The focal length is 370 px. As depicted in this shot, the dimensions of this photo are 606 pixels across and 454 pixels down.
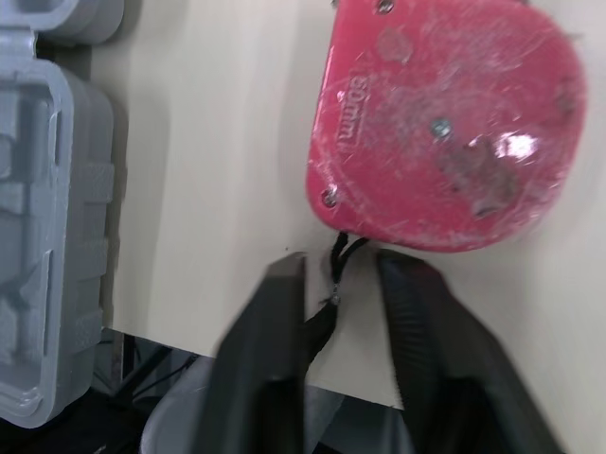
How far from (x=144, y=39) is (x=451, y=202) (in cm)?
11.3

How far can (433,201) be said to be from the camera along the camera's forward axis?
8.3cm

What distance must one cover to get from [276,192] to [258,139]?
1.8cm

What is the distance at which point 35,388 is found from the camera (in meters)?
0.129

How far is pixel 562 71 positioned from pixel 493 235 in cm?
3.6

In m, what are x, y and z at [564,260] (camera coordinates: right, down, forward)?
(0.066, 0.009, 0.093)

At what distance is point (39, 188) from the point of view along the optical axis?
0.436 ft

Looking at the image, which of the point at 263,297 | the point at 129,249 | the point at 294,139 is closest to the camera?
the point at 263,297

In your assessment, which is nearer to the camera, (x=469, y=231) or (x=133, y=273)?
(x=469, y=231)

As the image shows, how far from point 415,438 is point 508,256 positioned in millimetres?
53

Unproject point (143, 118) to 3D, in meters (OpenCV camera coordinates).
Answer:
(-0.055, -0.037, 0.127)

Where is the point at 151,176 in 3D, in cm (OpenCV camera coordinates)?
(-5.3, -1.7, 12.8)

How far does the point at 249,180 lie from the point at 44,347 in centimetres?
8.5

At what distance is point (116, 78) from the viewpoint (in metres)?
0.129

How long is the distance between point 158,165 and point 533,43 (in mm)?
111

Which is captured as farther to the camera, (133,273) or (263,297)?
(133,273)

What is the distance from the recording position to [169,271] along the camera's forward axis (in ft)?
0.424

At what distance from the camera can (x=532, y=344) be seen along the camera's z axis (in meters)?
0.097

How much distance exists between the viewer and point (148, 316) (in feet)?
0.436

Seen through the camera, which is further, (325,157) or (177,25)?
(177,25)

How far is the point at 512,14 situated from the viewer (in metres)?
0.077

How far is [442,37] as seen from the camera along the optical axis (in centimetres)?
8.0

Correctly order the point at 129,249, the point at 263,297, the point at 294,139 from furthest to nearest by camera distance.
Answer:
1. the point at 129,249
2. the point at 294,139
3. the point at 263,297
